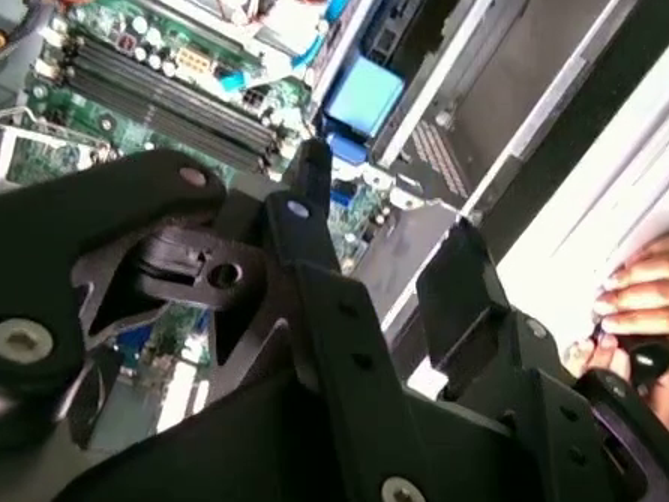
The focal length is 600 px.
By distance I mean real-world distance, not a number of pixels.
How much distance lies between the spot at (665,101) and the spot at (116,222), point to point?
It comes to 41.6 cm.

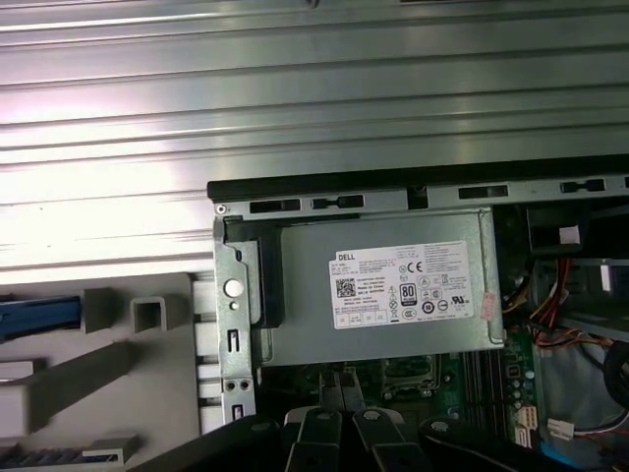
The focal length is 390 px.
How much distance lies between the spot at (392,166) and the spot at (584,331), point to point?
It comes to 21.2 cm.

